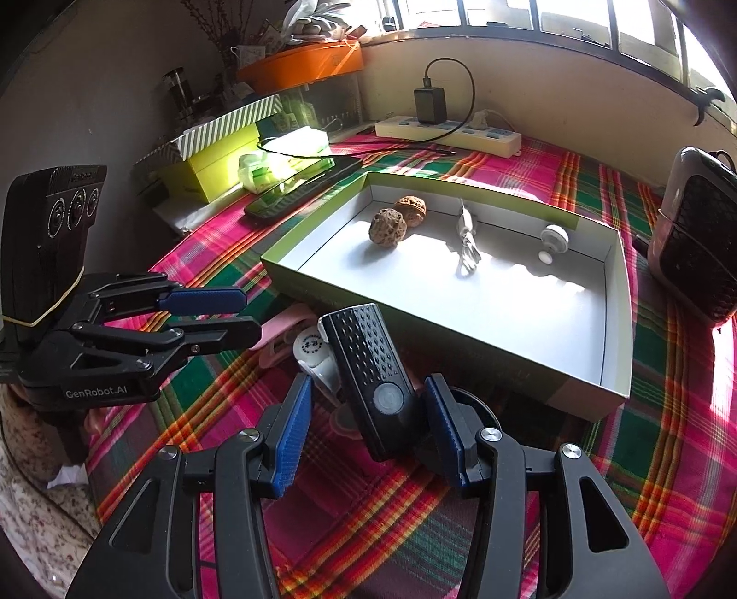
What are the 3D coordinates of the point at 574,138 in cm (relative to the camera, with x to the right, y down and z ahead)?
(36.2, -29.6, 32.4)

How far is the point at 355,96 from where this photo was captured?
50.8 cm

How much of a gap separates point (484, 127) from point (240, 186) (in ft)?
1.39

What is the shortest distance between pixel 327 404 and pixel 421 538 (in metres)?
0.09

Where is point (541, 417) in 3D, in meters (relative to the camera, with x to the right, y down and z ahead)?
(0.095, 0.059, 0.124)

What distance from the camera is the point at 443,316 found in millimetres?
179

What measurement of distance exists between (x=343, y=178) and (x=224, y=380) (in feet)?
0.93

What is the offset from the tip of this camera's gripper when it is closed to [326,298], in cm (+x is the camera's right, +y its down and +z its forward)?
(-2.6, -4.3, 5.0)

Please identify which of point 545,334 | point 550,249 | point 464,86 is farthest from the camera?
point 464,86

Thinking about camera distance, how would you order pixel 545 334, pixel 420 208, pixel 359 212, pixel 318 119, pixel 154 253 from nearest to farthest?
pixel 545 334
pixel 420 208
pixel 359 212
pixel 318 119
pixel 154 253

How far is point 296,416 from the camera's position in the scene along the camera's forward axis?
3.60 inches

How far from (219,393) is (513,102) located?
1.948 ft

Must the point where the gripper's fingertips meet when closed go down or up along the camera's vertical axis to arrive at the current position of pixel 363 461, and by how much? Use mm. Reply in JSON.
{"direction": "down", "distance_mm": 42}

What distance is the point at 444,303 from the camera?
18.6 centimetres

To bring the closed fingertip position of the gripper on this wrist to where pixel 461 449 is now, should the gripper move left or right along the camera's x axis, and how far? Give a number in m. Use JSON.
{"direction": "right", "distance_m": 0.026}

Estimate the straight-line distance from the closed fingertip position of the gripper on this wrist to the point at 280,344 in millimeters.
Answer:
75

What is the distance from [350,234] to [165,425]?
0.23m

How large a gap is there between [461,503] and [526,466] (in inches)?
2.50

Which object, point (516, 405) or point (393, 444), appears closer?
point (393, 444)

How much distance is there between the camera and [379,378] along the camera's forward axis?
111mm

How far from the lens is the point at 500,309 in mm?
173

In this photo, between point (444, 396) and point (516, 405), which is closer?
point (444, 396)

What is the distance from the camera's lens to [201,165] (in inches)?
14.45

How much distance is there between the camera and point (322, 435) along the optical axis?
0.14 m

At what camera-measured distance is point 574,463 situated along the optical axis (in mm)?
56

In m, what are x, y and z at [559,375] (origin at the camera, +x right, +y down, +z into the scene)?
(0.087, 0.030, 0.104)
